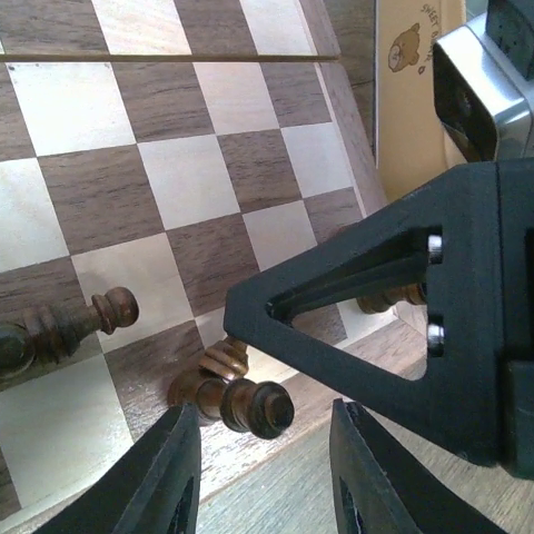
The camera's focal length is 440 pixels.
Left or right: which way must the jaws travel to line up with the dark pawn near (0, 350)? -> Hmm, left.
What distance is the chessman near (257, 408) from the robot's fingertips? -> Close to 5 mm.
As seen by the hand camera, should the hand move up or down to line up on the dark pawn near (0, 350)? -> Move the hand up.
